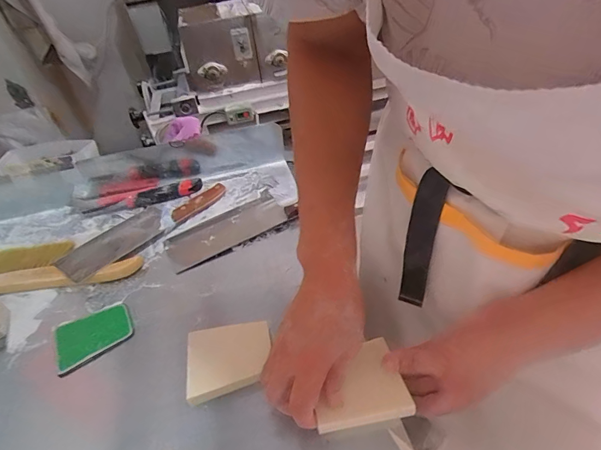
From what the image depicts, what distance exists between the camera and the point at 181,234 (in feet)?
2.197

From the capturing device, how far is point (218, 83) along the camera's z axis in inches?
59.74

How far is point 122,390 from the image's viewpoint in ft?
1.495

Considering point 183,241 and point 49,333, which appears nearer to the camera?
point 49,333

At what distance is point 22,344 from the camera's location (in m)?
0.520

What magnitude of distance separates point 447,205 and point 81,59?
1.901 meters

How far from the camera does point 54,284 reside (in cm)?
59.4

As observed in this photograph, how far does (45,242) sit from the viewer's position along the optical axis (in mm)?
676

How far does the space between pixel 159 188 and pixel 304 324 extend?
0.539 m

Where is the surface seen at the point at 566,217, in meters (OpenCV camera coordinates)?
(0.206, -0.006, 0.293)

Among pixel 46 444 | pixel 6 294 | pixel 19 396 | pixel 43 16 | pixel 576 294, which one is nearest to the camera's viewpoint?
pixel 576 294

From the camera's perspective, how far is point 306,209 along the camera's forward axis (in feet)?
1.287

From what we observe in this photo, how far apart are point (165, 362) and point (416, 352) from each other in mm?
307

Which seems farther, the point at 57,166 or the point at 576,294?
the point at 57,166

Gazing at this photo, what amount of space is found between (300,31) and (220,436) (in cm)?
42.7

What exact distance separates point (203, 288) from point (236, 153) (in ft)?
1.248

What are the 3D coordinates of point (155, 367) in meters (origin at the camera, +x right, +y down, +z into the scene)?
(-0.182, 0.180, 0.475)

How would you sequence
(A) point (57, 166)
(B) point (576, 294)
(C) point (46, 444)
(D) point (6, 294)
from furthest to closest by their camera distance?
(A) point (57, 166) → (D) point (6, 294) → (C) point (46, 444) → (B) point (576, 294)

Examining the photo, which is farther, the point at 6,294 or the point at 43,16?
the point at 43,16

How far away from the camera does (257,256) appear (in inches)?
23.91

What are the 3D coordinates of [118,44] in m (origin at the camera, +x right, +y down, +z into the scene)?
(-0.923, -0.915, 1.914)

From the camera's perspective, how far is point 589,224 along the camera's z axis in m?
0.289

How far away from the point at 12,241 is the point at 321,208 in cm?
63.8
